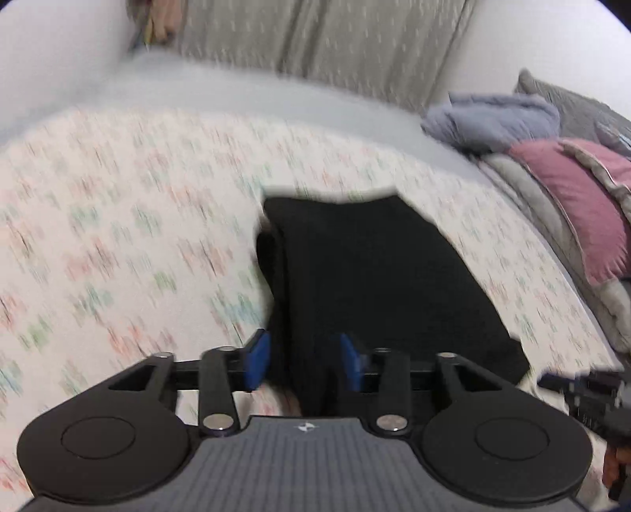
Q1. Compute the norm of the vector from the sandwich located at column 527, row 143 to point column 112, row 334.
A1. No sandwich in view, so I can't say.

Q2. Locate a grey-blue fleece with one point.
A2. column 493, row 118

Q3. Where along the depth axis is the floral bedspread located at column 118, row 236, counting from the camera?
A3. About 9.0 inches.

